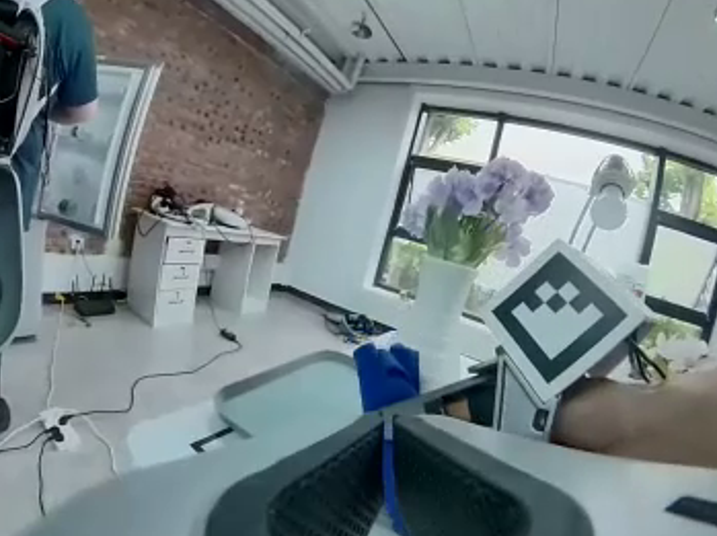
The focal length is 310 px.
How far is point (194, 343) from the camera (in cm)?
183.4
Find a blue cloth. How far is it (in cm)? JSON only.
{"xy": [389, 374], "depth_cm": 23.3}
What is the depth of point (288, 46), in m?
2.494
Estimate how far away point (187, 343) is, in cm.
179.9
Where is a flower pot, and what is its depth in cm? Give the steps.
Location: (442, 284)
Opposite edges: (424, 352), (450, 264)
Size in the image = sqrt((450 - 424)^2 + (352 - 264)^2) = 92 px
Real size ≈ 8.8 cm
Distance = focal length * real size / size in the image = 310 * 8.8 / 92 = 29.7 cm
